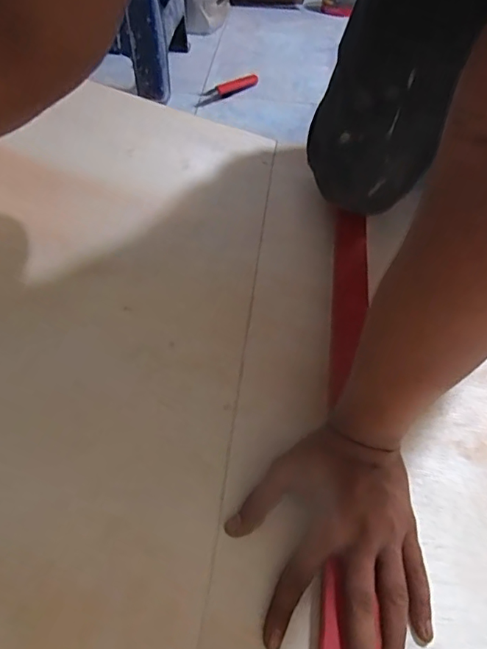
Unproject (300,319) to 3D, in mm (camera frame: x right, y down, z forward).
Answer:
(67, -6, 588)

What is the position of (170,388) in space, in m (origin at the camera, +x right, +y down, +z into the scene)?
(-0.072, 0.063, 0.492)

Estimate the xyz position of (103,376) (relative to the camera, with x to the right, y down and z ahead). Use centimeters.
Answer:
(-13.6, 5.0, 48.0)

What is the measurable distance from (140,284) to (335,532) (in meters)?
0.326

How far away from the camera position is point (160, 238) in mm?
614

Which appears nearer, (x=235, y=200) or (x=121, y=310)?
(x=121, y=310)

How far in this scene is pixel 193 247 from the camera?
0.625 m

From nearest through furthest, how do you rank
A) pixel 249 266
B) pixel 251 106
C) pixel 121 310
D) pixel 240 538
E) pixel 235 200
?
pixel 240 538 < pixel 121 310 < pixel 249 266 < pixel 235 200 < pixel 251 106

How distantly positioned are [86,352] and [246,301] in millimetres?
196

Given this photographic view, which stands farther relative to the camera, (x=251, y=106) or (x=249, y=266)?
(x=251, y=106)

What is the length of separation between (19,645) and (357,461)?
0.270 metres

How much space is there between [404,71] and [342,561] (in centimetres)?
49.5

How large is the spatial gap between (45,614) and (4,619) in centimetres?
2.6

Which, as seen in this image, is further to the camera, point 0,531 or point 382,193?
point 382,193

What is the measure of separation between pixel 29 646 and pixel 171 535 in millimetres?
120

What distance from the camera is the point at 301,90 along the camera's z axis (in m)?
1.054

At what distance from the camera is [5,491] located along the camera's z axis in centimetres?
39.8

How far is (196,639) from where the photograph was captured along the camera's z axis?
14.11 inches

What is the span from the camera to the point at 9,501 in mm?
393

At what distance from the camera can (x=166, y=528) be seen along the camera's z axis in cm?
41.0

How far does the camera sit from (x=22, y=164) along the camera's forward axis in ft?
1.968

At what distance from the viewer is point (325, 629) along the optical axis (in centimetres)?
35.1

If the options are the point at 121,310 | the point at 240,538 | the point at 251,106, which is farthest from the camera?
the point at 251,106
